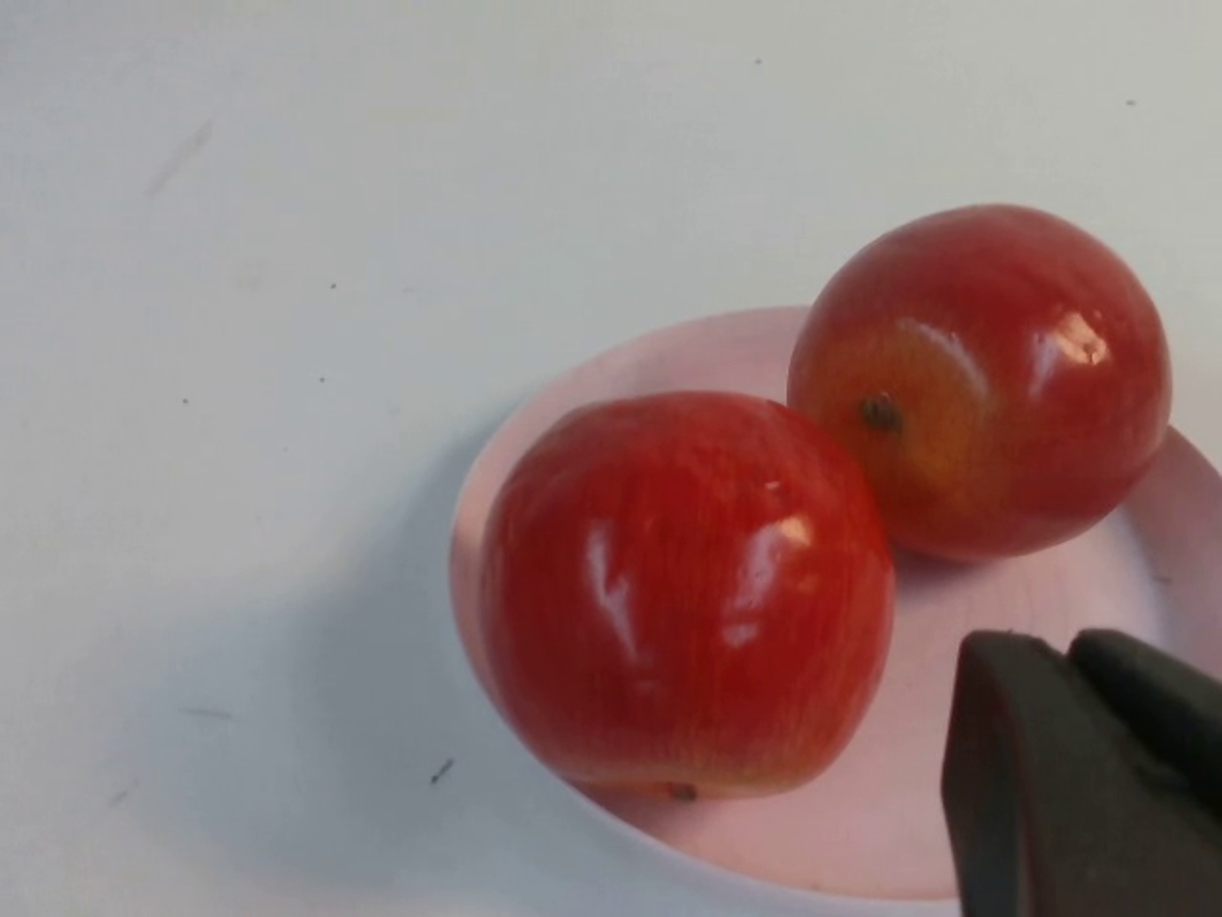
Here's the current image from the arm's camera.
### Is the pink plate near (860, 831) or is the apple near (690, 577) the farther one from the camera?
pink plate

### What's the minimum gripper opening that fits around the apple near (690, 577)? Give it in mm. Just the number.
76

